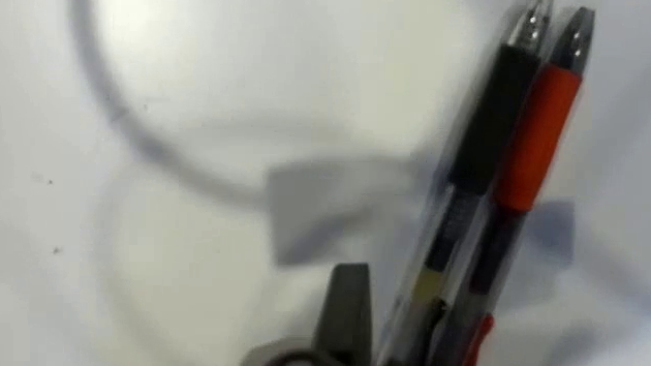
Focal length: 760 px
Does the red grip at pixel column 541, row 132 fall at a range of less than 10 cm from the camera? Answer yes or no.
No.
Depth of pixel column 552, row 178 from the viewer?
20.9 cm.
Give me the range from the camera to the black grip at pixel column 494, row 115.
19.1 cm.
In this image, is pixel column 503, row 28 over 40 cm away from the camera? Answer yes or no.
No.
Distance of pixel column 280, row 297 from the lens?
21.6 cm.
